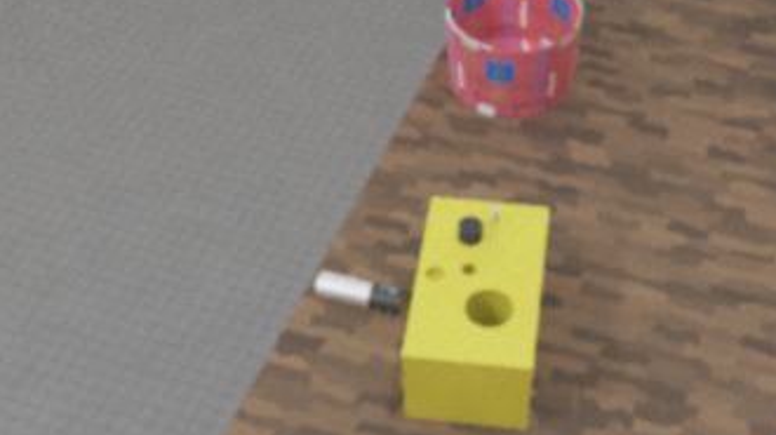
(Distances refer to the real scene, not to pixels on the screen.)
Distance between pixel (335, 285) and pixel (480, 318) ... 13 centimetres
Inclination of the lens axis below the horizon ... 47 degrees
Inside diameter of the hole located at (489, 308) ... 4 centimetres
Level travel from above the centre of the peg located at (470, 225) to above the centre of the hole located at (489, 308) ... 7 centimetres
